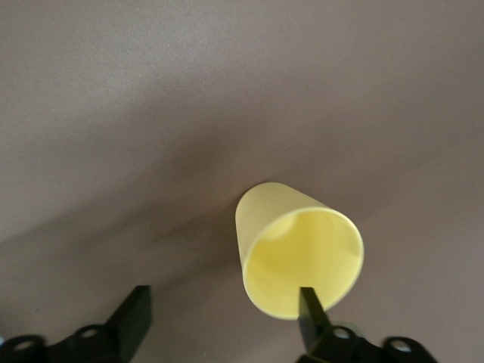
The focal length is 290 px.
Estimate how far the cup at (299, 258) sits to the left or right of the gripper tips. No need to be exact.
right by 5 centimetres
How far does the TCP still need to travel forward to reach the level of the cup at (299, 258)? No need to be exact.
7 centimetres
